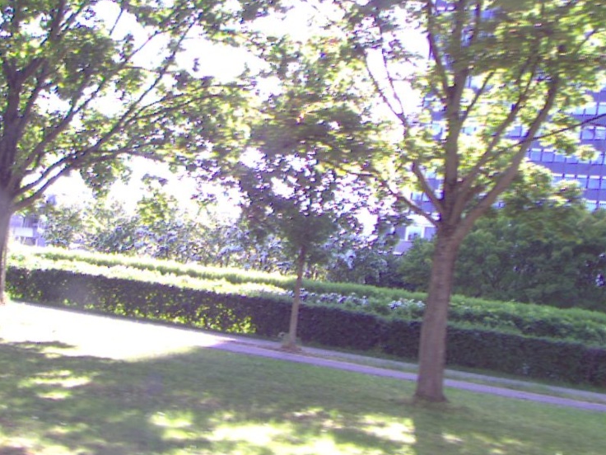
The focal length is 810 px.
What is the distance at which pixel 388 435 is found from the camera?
419 inches

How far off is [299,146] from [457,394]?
8.37 m

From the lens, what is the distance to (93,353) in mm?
16602

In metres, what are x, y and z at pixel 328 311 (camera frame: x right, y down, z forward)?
(0.80, 2.67, 27.18)

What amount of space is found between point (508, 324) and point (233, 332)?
32.8 feet

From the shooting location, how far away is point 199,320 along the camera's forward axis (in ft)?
92.1

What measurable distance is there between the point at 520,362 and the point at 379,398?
11842mm

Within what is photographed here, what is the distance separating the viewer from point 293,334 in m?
23.4

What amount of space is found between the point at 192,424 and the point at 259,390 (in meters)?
4.63

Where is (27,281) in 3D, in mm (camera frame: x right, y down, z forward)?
(-10595, 1946, 30165)

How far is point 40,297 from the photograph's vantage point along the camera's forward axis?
1163 inches

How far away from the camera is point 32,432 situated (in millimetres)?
7090

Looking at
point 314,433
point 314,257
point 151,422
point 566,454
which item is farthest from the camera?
point 314,257

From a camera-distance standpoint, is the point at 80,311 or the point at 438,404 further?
the point at 80,311

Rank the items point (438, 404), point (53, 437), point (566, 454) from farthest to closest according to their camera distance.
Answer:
point (438, 404) > point (566, 454) > point (53, 437)

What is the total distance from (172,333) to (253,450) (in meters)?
16.2

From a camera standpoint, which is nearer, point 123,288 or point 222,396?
point 222,396

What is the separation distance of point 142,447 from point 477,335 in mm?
19694

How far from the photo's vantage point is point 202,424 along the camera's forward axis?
30.9 ft

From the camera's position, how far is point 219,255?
4857 centimetres

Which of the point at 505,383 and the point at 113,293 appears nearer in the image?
the point at 505,383

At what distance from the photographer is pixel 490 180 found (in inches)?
721

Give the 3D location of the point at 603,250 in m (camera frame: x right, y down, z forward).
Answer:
(13.32, 1.11, 39.40)
